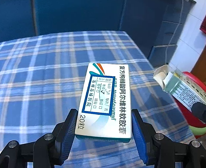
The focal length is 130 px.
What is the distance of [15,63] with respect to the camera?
275 millimetres

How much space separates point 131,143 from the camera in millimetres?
186

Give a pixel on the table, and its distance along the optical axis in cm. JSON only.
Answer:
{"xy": [5, 86], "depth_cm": 22.4}

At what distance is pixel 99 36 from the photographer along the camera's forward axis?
40.3 cm

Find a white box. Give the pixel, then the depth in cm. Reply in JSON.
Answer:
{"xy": [106, 101], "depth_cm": 12.0}

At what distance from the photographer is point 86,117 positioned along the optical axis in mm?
110

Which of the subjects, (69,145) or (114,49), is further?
(114,49)

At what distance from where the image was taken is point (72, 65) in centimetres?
29.3

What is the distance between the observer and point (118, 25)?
0.690 meters

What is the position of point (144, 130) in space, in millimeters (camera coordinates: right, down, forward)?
(30, 34, 85)

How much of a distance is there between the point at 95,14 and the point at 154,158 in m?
0.654

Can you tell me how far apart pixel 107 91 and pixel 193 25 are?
1.257 meters

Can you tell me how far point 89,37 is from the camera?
392 millimetres

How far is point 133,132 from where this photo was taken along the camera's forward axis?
4.05 inches

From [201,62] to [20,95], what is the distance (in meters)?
1.195

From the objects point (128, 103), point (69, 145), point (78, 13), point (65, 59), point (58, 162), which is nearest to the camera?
point (58, 162)

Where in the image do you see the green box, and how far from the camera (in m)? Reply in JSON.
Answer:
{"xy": [182, 90], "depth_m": 0.146}

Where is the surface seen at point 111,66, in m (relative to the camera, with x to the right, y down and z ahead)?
(0.009, -0.021, 0.149)

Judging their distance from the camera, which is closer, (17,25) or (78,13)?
(17,25)
